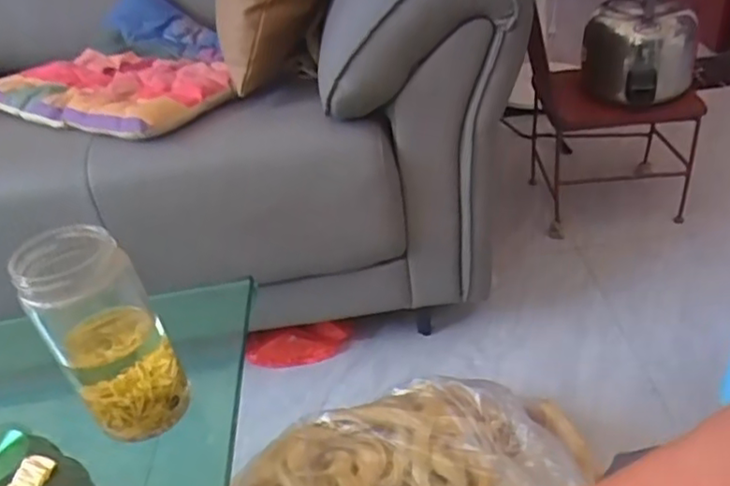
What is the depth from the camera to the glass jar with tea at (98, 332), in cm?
44.7
